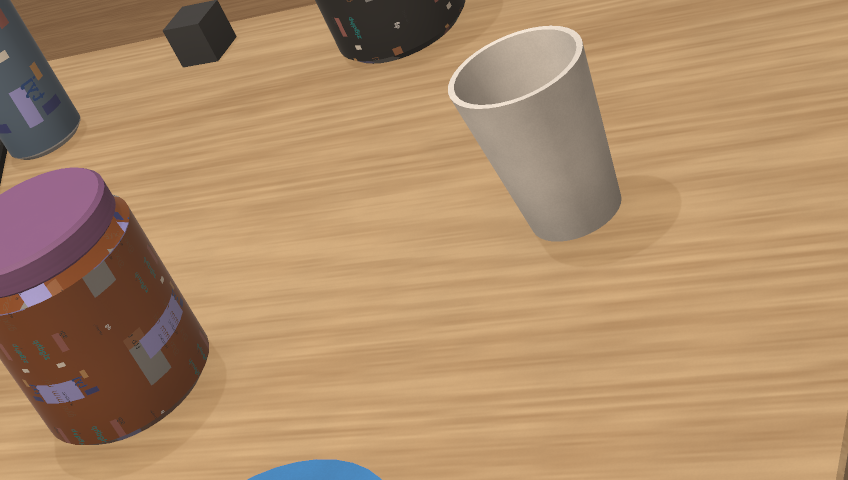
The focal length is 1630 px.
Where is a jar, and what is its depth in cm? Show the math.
Position in the image: (91, 311)
Edge pixels: (8, 190), (151, 425)
Size in pixels = √((151 − 8)² + (425 − 190)²) = 275 px
Physical size ≈ 13.2 cm
Depth = focal length × physical size / size in pixels = 1630 × 13.2 / 275 = 78.2 cm
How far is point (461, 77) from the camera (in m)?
0.754
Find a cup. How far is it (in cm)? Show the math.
Position in the image: (541, 129)
Edge pixels: (506, 35), (560, 240)
Size in pixels = √((560 − 506)² + (240 − 35)²) = 212 px
Physical size ≈ 9.9 cm
Depth = focal length × physical size / size in pixels = 1630 × 9.9 / 212 = 76.1 cm
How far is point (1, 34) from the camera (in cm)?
103.5
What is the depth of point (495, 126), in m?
0.723
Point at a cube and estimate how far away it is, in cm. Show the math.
Position in the image: (199, 33)
Edge pixels: (172, 48), (227, 19)
Size in pixels = √((227 − 172)² + (48 − 19)²) = 62 px
Physical size ≈ 4.2 cm
Depth = focal length × physical size / size in pixels = 1630 × 4.2 / 62 = 110.4 cm
